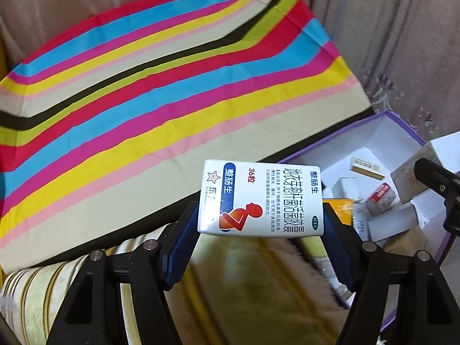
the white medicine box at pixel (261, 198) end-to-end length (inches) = 2.5
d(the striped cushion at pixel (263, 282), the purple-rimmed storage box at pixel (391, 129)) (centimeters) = 37.3
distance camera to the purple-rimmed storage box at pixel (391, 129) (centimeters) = 34.6
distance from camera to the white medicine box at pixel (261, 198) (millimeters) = 102
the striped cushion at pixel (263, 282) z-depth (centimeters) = 12.0
